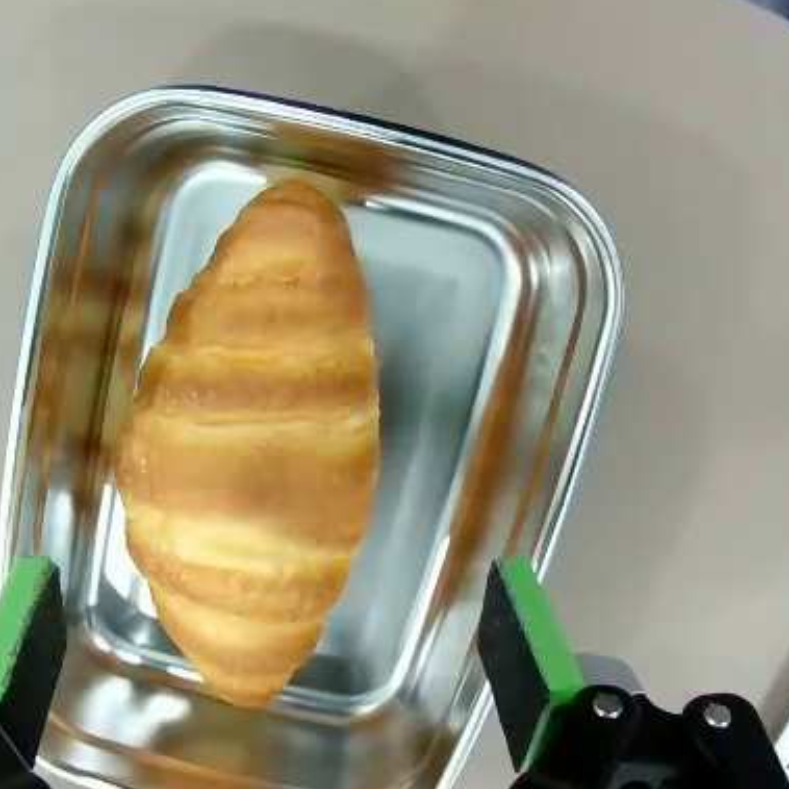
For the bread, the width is 6.5cm.
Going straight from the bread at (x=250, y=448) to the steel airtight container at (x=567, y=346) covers 7.7cm.
